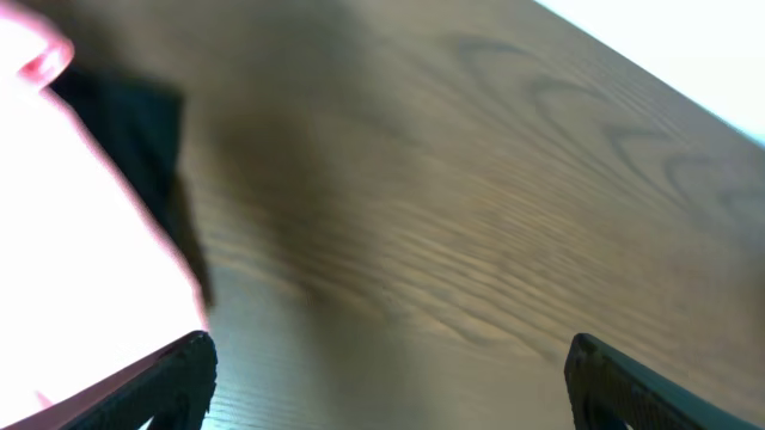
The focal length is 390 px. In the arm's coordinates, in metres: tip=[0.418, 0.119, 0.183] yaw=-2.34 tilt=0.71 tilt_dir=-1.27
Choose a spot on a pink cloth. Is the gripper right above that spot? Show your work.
Pink cloth: at (93, 312)
Going straight down, the gripper lands at: (277, 301)
Error right in the image ≈ -0.098 m
Error up in the image ≈ -0.001 m
Image right, in the arm's axes = (cos(yaw), sin(yaw)) = (cos(-2.34), sin(-2.34)) = (-0.696, -0.718)
Image up, in the arm's axes = (-sin(yaw), cos(yaw)) = (0.718, -0.696)
Move = error right × image right + error up × image up = -0.098 × (-0.696, -0.718) + (-0.001) × (0.718, -0.696) = (0.067, 0.071) m
Target = tip + move = (0.418, 0.119) + (0.067, 0.071) = (0.485, 0.190) m
Length of the move = √(0.067² + 0.071²) = 0.098 m
Lined up (within 0.02 m)? 0.098 ≥ 0.02, so no
